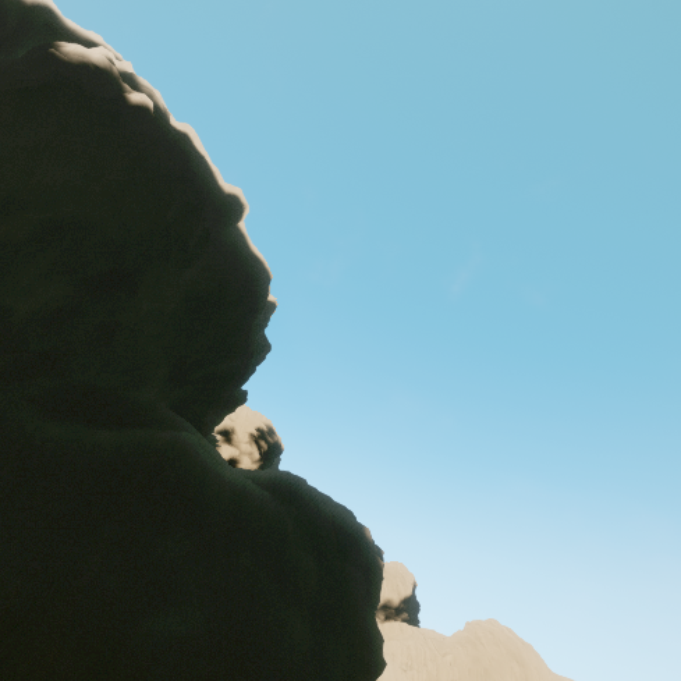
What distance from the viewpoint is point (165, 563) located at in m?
22.6

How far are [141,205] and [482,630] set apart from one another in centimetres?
8237

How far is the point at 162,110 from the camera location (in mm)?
28296

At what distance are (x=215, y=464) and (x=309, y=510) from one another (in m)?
7.03

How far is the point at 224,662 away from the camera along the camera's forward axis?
18.3 metres

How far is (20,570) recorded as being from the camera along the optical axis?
695 inches

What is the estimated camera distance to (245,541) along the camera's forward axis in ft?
79.4

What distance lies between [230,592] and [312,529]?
779 centimetres

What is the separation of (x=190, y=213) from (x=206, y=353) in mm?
10789

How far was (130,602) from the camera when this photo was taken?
800 inches

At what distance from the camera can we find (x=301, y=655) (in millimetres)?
20291

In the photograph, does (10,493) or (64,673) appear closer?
(64,673)

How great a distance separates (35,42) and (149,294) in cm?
1420

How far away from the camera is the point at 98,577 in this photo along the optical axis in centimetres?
1974

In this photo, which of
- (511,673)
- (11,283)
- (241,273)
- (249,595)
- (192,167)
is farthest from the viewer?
(511,673)

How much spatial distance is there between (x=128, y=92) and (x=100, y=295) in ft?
38.1

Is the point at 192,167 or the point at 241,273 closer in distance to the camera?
the point at 192,167

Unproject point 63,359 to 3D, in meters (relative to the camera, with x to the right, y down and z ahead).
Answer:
(-15.80, 1.18, 25.71)

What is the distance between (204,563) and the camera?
2217 centimetres

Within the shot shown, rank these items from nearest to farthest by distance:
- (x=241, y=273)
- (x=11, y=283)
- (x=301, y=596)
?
(x=301, y=596)
(x=11, y=283)
(x=241, y=273)

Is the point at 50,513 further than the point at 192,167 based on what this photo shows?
No

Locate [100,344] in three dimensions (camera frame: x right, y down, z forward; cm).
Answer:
(-1388, 31, 2614)

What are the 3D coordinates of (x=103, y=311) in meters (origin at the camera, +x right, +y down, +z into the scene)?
(-13.79, -1.63, 26.36)
